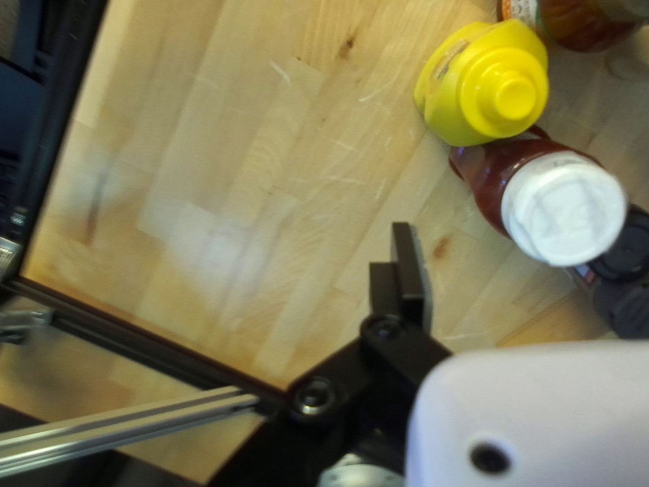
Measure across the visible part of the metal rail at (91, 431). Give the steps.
True span ≈ 2.7 cm
Edges: (88, 415), (96, 453)
Span in the image = √((96 − 88)² + (453 − 415)²) = 39 px
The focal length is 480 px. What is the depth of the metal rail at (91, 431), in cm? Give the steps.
Depth = focal length × true span ÷ span in the image = 480 × 2.7 ÷ 39 = 33.2 cm
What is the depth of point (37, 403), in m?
0.470
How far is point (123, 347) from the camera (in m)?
0.422
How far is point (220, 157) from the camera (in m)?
0.373
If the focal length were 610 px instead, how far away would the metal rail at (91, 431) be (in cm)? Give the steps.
Depth = focal length × true span ÷ span in the image = 610 × 2.7 ÷ 39 = 42.2 cm
